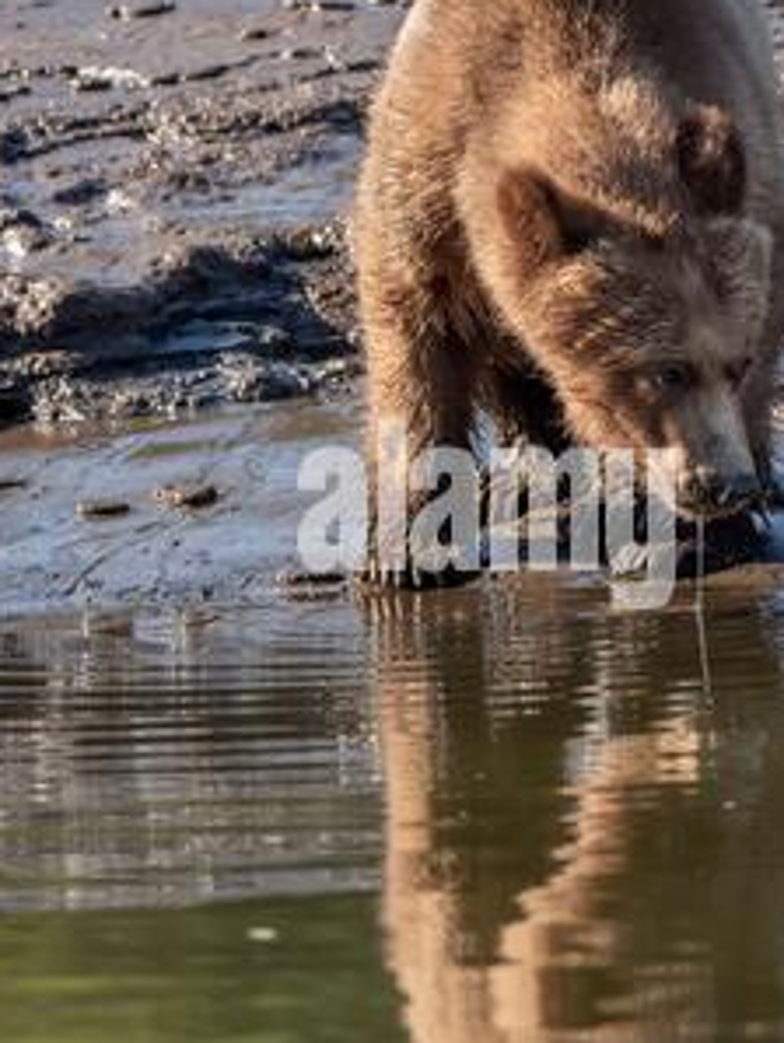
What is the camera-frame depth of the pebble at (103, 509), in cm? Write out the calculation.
Edges: (77, 511), (130, 508)
True size parallel to the image plane: about 13.2 cm
Apparent size = sqrt((130 - 77)^2 + (511 - 508)^2) = 53 px
Focal length: about 4330 px
Depth = focal length * true size / apparent size = 4330 * 13.2 / 53 = 1078.4 cm
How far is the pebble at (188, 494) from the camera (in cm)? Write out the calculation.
Edges: (157, 499), (221, 494)
True size parallel to the image plane: about 15.8 cm
Apparent size = sqrt((221 - 157)^2 + (499 - 494)^2) = 64 px
Depth = focal length * true size / apparent size = 4330 * 15.8 / 64 = 1069.0 cm
